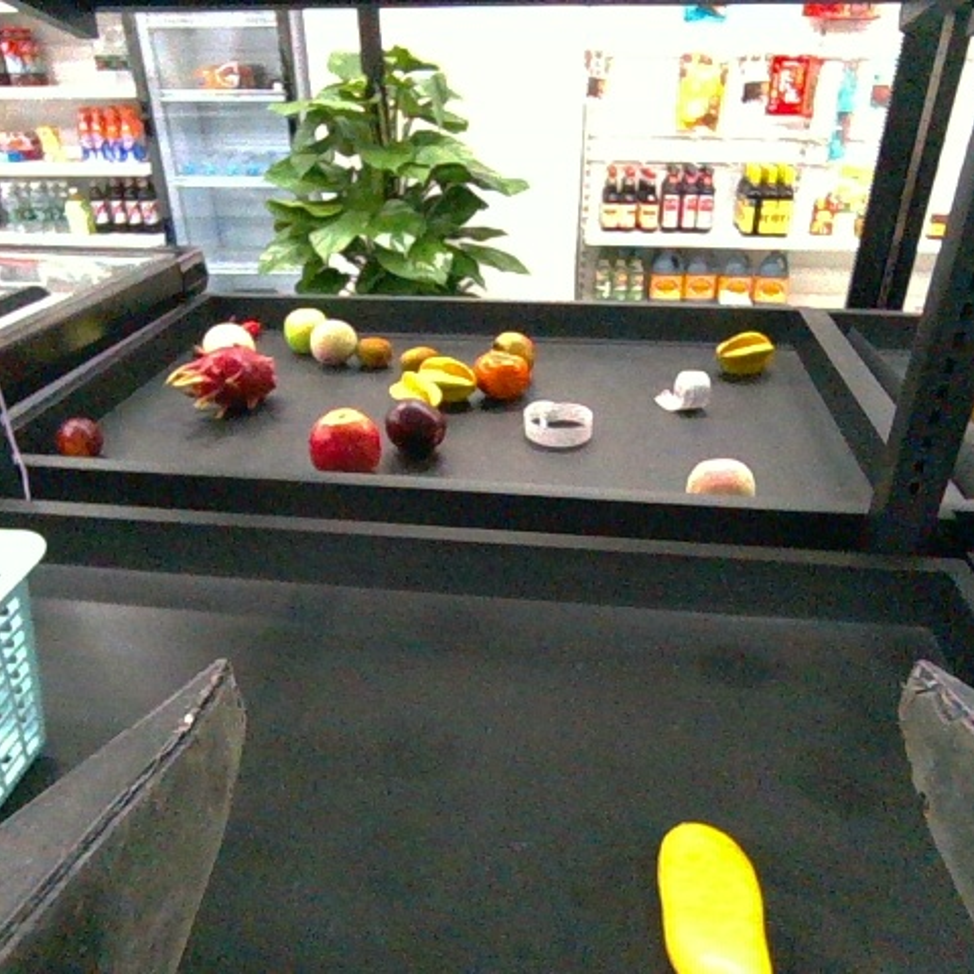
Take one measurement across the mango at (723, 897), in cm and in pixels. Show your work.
True span ≈ 6.5 cm
Edges: (661, 905), (762, 893)
Apparent span = √((762 − 661)² + (905 − 893)²) = 102 px
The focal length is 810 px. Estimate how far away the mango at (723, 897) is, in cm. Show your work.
Depth = focal length × true span / apparent span = 810 × 6.5 / 102 = 51.6 cm
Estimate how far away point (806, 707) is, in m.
0.702
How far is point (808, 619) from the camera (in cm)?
80.2
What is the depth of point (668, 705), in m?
0.708
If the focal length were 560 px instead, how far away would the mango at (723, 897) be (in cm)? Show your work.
Depth = focal length × true span / apparent span = 560 × 6.5 / 102 = 35.7 cm
